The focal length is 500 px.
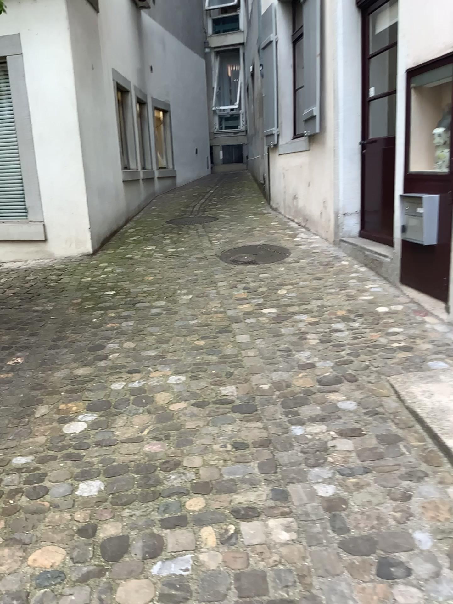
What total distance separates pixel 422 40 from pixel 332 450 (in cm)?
259

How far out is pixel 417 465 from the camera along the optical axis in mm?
2027

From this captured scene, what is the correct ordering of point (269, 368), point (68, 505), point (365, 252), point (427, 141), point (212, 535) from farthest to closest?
1. point (365, 252)
2. point (427, 141)
3. point (269, 368)
4. point (68, 505)
5. point (212, 535)

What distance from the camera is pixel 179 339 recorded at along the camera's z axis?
10.7 feet

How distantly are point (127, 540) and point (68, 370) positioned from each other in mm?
1389

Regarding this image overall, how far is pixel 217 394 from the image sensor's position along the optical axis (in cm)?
261

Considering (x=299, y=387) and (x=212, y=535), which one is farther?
(x=299, y=387)

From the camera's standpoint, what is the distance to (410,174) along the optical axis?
11.0 feet

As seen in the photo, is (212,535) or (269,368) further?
(269,368)

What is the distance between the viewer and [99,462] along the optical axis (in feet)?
7.00

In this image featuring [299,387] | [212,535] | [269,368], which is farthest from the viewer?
[269,368]

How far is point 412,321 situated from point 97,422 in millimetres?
2081

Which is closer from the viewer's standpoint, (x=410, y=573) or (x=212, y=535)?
(x=410, y=573)

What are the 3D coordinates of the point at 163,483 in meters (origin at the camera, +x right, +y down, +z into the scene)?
(-0.25, 0.75, 2.00)

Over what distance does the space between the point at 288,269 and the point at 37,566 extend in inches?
129

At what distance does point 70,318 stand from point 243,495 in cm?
225

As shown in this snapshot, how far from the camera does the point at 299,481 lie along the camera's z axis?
6.51ft

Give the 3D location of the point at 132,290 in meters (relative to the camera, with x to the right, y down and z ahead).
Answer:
(-0.79, -0.04, 4.23)

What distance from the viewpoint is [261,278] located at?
431 cm

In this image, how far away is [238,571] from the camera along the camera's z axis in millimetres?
1620

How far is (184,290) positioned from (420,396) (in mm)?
2240

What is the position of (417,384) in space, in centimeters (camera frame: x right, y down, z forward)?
(96, 44, 250)

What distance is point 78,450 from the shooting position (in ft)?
7.27
